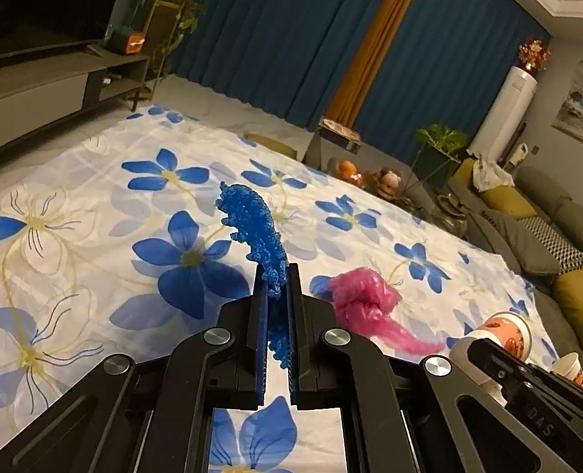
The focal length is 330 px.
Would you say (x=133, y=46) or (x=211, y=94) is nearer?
(x=133, y=46)

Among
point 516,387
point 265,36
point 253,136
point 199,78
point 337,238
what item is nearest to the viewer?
point 516,387

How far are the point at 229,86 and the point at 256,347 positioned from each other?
326.8 cm

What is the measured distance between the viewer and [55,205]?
226mm

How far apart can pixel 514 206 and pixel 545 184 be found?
496mm

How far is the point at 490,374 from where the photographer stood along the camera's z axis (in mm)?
170

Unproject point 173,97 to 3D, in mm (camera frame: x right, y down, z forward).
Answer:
(-972, -1128, 2360)

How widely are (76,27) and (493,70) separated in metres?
3.648

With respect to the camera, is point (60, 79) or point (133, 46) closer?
point (60, 79)

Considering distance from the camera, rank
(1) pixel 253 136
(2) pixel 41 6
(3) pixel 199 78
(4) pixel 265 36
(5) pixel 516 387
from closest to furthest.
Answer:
(5) pixel 516 387 < (2) pixel 41 6 < (1) pixel 253 136 < (4) pixel 265 36 < (3) pixel 199 78

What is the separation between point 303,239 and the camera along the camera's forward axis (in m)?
0.359

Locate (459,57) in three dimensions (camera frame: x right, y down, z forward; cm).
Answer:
(174.0, -174.2, 258.9)

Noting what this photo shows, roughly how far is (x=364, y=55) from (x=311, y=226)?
9.676ft

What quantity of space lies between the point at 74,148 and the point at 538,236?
2.426m

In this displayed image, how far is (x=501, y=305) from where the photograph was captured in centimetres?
44.8

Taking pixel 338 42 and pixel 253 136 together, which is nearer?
pixel 253 136

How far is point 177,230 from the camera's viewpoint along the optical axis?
28.1 centimetres

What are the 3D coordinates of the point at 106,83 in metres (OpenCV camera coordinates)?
(-1.046, -0.833, 1.453)

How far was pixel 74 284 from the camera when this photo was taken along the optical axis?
187mm

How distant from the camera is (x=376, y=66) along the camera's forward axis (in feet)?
9.015

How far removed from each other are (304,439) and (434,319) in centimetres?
23.0

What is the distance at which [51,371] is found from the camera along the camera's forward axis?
5.34 inches

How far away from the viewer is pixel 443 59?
8.613 ft
